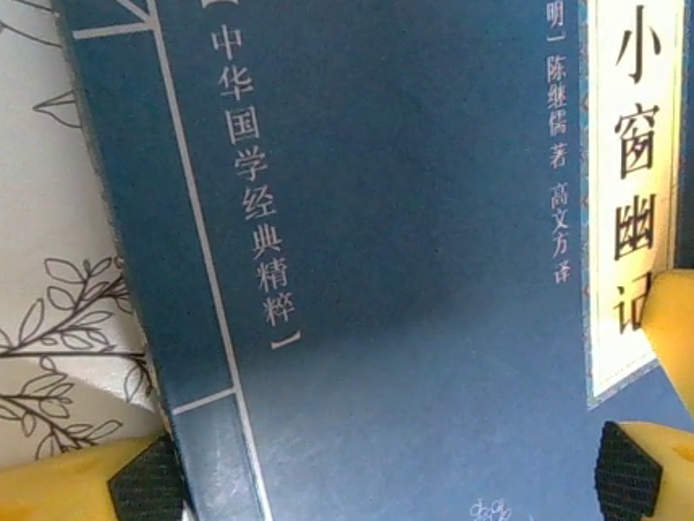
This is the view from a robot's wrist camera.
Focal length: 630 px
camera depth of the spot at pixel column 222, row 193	8.2 cm
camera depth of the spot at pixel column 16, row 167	7.8 cm
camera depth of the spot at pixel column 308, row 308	9.3 cm
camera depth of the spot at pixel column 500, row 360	11.8 cm
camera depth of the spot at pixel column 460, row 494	12.0 cm
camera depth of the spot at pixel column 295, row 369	9.4 cm
